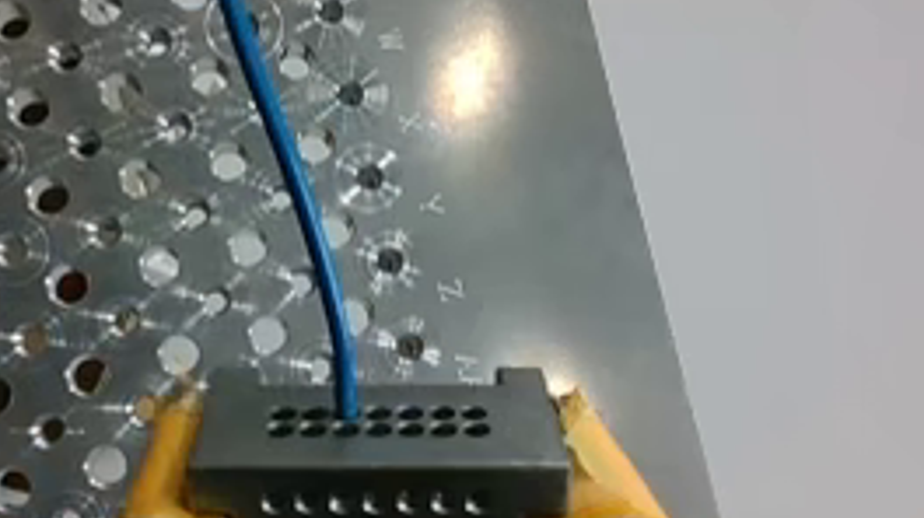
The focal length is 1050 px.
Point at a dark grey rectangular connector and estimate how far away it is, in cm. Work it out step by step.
Position in the image: (442, 470)
Edge pixels: (193, 458), (564, 454)
Apparent span = √((564 - 193)² + (458 - 454)²) = 371 px
Real span ≈ 4.1 cm
Depth = focal length · real span / apparent span = 1050 · 4.1 / 371 = 11.6 cm
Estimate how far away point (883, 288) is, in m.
0.266
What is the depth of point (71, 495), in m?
0.224
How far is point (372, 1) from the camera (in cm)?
24.6
